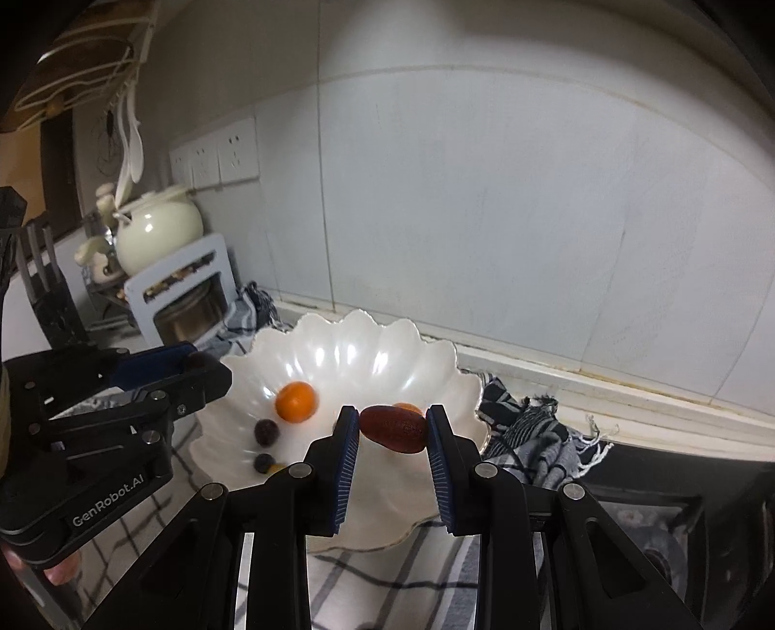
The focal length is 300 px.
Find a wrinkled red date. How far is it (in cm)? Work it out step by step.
Location: (394, 428)
Endpoints: (387, 448), (399, 407)
Apparent size = sqrt((399 - 387)**2 + (448 - 407)**2) = 43 px
Physical size ~ 1.8 cm
Depth = focal length * physical size / apparent size = 300 * 1.8 / 43 = 12.6 cm
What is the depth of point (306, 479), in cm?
7.4
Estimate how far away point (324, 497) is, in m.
0.071
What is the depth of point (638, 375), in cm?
27.9
